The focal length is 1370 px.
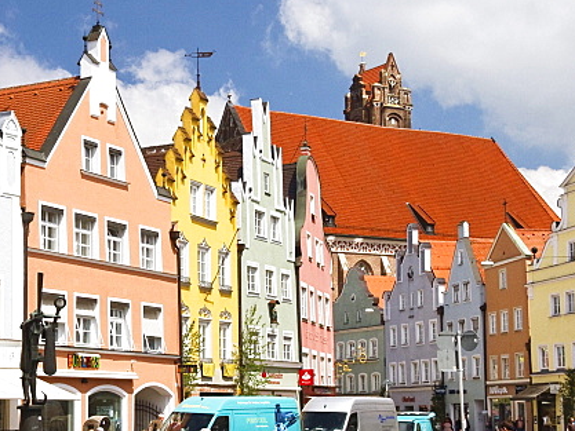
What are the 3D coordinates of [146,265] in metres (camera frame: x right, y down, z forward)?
(-4.91, 1.73, 47.55)

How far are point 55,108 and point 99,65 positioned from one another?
2272 millimetres

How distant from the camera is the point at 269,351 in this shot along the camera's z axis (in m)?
58.3

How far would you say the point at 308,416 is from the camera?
38.5 meters

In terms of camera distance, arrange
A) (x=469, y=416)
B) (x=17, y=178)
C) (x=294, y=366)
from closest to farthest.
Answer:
(x=17, y=178), (x=294, y=366), (x=469, y=416)

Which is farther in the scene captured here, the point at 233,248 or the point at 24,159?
the point at 233,248

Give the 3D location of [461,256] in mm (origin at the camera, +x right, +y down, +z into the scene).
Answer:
(10116, 2423, 80699)

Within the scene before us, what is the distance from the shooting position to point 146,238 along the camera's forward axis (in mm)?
47779

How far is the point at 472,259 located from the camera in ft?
259

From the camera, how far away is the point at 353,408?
3794cm

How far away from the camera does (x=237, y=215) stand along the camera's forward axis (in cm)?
5648

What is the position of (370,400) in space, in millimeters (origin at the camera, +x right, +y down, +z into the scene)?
(2362, 5303, 39414)

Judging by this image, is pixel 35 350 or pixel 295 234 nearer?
pixel 35 350

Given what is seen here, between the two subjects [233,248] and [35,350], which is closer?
[35,350]

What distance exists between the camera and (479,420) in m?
77.2

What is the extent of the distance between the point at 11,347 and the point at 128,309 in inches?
285

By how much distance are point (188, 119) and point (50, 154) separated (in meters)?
11.0

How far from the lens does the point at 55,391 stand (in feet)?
132

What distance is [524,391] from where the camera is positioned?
233ft

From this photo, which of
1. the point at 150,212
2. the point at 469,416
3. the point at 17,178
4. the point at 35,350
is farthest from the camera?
the point at 469,416

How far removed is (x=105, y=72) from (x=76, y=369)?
34.3ft

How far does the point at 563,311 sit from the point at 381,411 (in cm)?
2935

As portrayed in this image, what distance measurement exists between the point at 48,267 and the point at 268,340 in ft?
59.4
